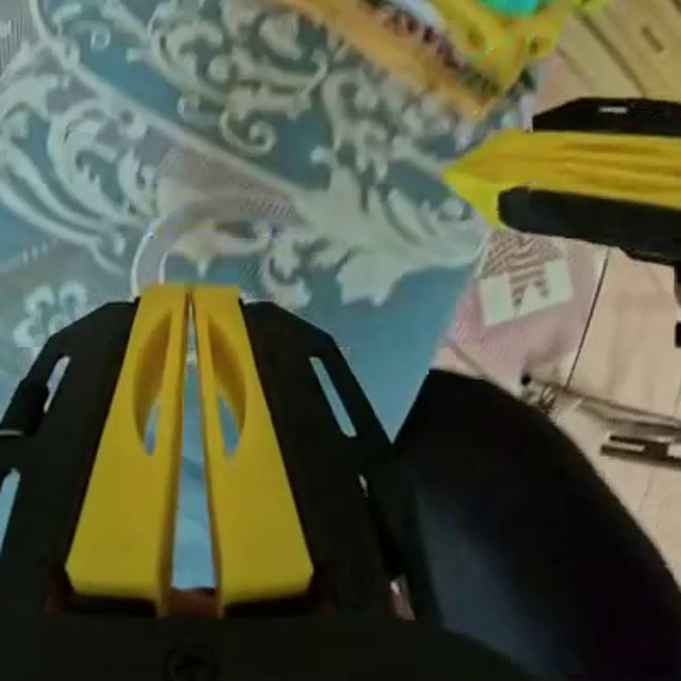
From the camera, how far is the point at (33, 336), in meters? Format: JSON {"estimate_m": 0.244}
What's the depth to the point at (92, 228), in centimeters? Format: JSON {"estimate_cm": 25.9}
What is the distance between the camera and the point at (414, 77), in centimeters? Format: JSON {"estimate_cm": 35.1}
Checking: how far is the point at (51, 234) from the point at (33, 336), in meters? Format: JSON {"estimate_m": 0.066}
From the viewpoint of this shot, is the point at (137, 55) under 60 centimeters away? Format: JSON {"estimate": true}
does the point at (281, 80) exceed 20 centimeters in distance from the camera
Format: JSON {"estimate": true}
